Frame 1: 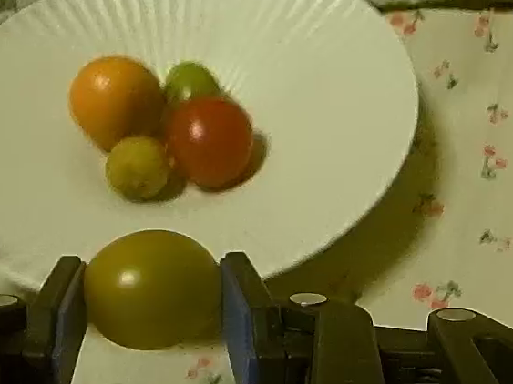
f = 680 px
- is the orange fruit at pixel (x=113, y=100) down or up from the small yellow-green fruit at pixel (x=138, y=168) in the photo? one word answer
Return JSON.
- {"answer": "up"}
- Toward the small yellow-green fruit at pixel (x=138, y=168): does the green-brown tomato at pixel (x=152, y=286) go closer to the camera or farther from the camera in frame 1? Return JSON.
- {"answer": "farther"}
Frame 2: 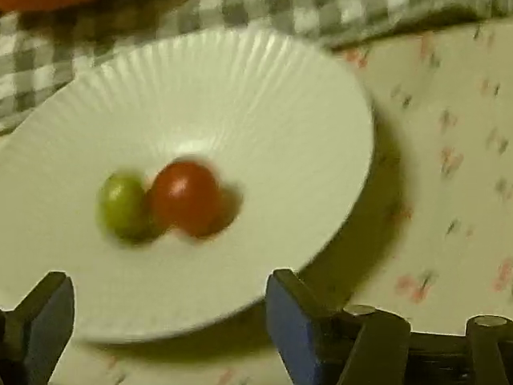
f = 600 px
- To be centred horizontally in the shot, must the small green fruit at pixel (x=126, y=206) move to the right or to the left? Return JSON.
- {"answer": "right"}
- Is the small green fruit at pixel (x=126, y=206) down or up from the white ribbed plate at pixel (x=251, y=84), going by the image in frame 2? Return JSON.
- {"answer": "down"}
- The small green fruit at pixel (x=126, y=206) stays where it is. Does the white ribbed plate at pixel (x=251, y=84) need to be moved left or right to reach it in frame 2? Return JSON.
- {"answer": "left"}
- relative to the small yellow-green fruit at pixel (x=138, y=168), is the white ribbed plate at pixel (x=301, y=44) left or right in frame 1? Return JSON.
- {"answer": "right"}
